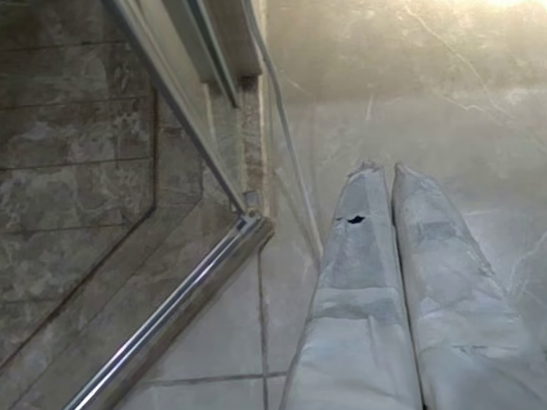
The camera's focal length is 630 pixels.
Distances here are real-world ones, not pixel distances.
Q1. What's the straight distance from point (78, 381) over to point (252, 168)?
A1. 0.277 meters

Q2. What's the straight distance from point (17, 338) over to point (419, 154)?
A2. 0.461 meters

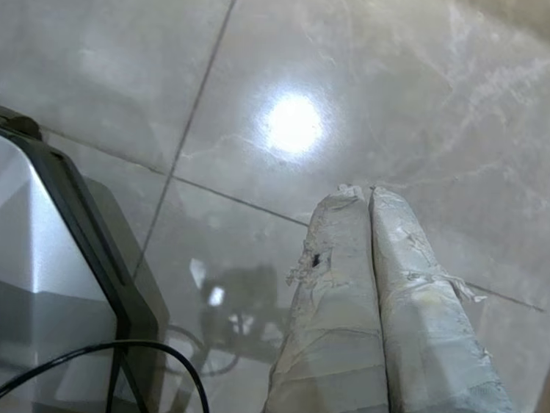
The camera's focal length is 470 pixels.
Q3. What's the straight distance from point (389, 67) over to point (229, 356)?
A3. 0.426 meters

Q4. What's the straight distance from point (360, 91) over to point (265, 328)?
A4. 0.327 meters

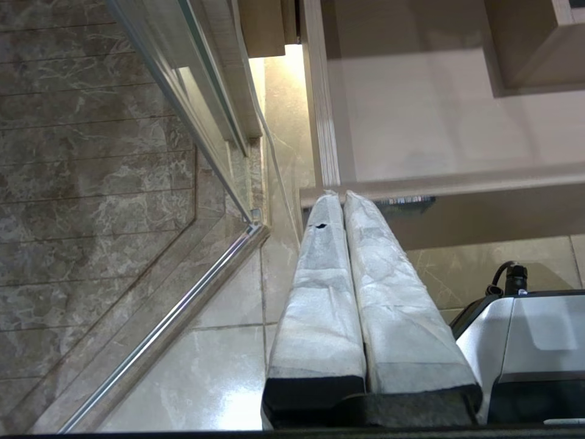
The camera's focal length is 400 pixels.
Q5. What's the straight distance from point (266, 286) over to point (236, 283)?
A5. 0.051 meters

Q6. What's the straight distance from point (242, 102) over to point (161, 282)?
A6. 0.315 meters

